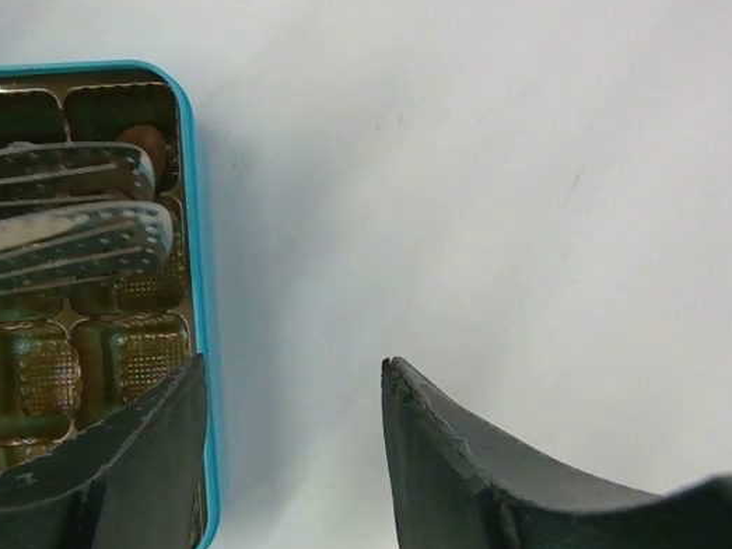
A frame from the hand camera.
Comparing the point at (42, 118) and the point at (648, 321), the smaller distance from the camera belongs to the point at (42, 118).
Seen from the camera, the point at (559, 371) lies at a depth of 28.5 cm.
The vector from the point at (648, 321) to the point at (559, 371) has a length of 5.0 cm.
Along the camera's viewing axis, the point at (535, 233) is 29.2 cm out.
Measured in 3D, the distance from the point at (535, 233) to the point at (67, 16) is 23.7 cm.
